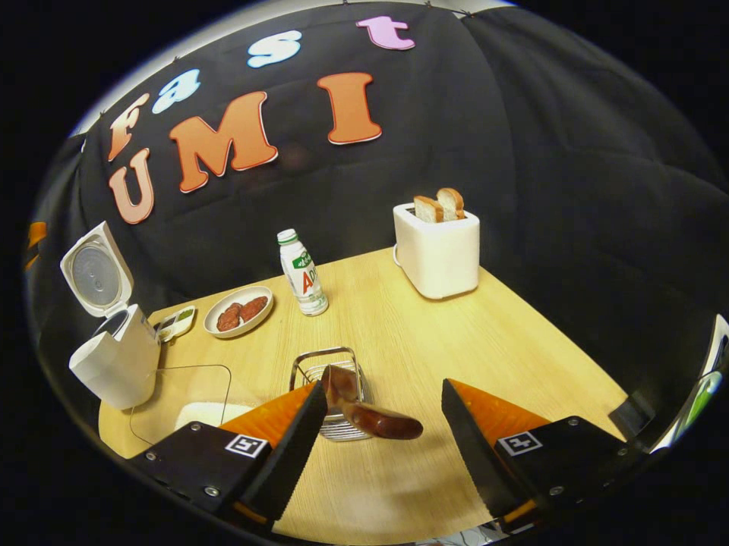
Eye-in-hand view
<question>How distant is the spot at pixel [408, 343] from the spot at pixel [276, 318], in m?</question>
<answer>0.312m</answer>
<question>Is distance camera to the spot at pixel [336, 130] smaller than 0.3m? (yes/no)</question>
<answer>no</answer>
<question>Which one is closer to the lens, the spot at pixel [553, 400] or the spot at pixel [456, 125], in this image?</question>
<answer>the spot at pixel [553, 400]</answer>
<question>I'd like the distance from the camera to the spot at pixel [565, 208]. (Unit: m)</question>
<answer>0.533m</answer>
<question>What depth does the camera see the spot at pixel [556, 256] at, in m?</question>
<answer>0.615m</answer>
